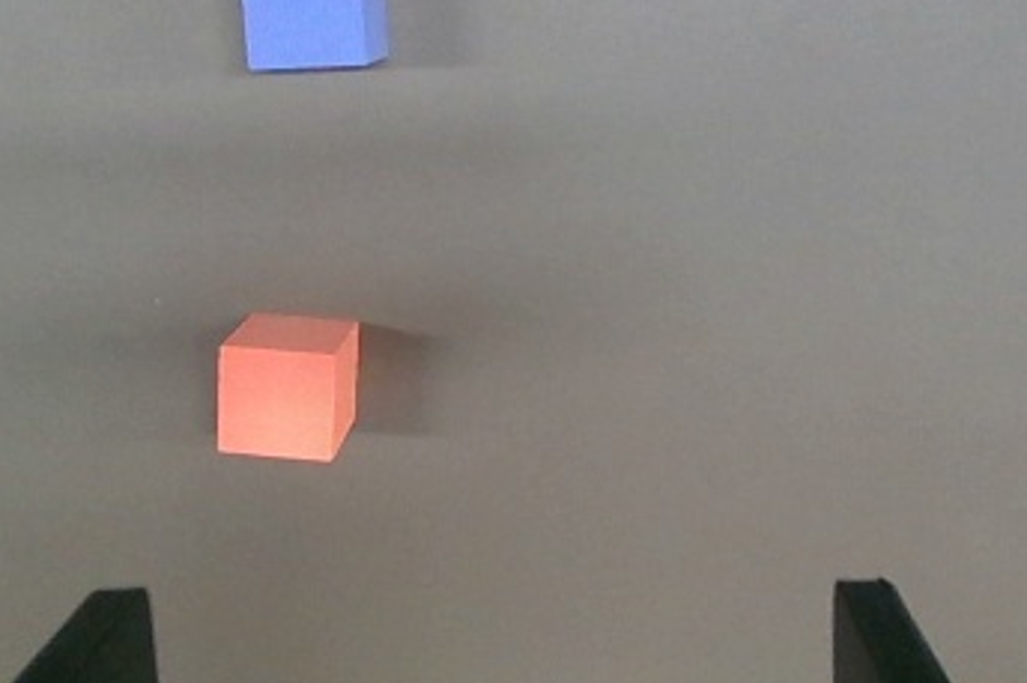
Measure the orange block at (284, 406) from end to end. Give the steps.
Real size ≈ 7.6 cm
Edges: (282, 458), (290, 319)
Size in pixels = sqrt((290 - 282)^2 + (458 - 319)^2) = 139 px
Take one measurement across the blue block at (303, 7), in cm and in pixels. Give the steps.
Real size ≈ 6.9 cm
Edges: (244, 10), (384, 3)
Size in pixels = sqrt((384 - 244)^2 + (10 - 3)^2) = 140 px
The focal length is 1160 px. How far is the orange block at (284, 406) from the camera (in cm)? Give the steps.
Depth = focal length * real size / size in pixels = 1160 * 7.6 / 139 = 63.4 cm
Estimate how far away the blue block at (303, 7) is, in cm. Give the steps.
Depth = focal length * real size / size in pixels = 1160 * 6.9 / 140 = 57.2 cm
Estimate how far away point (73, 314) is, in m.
0.665
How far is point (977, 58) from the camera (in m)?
0.615
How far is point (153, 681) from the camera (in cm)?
15.8
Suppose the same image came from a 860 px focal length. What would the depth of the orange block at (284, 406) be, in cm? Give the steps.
Depth = focal length * real size / size in pixels = 860 * 7.6 / 139 = 47.0 cm
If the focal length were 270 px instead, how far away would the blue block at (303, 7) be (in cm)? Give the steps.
Depth = focal length * real size / size in pixels = 270 * 6.9 / 140 = 13.3 cm
